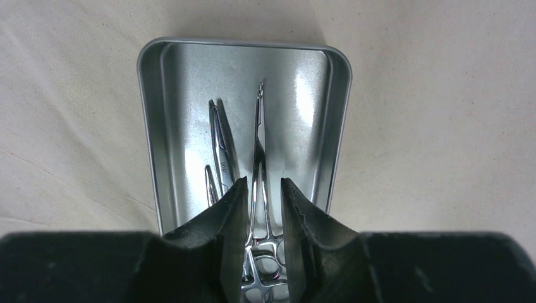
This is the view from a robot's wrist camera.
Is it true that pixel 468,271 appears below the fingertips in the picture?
Yes.
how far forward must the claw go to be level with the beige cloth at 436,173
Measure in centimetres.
1.4 centimetres.
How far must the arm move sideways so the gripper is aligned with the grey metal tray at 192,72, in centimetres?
Left: 3.5 centimetres.
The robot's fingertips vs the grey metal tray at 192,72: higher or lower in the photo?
Lower.
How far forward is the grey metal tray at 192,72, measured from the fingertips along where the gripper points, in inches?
1.4 inches.
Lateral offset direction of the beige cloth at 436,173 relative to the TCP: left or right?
Right.
